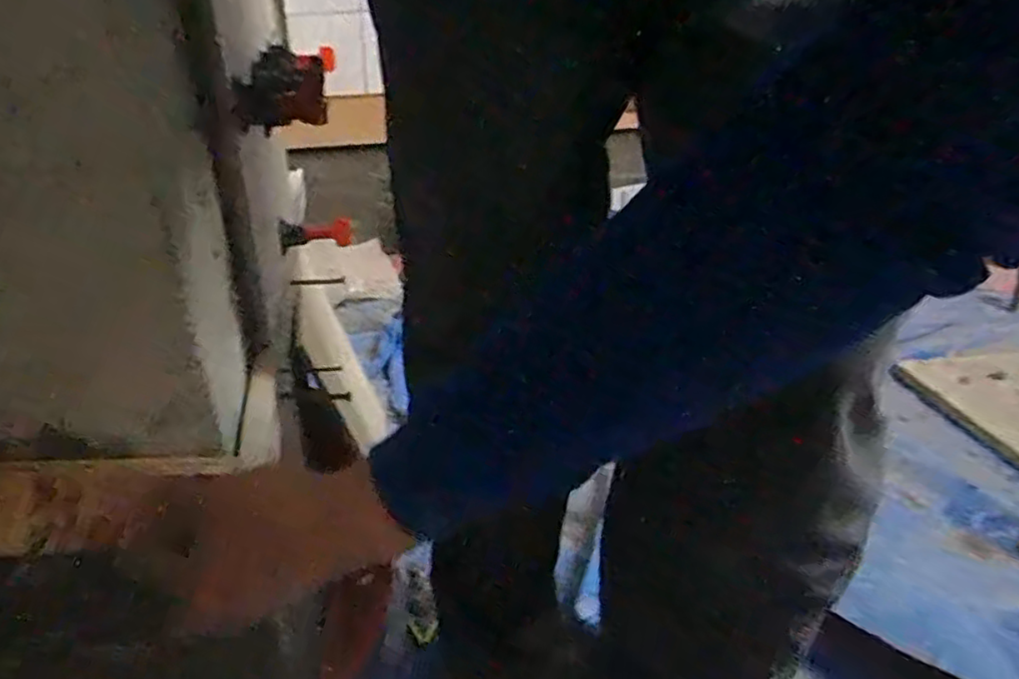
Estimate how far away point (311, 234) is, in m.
0.546
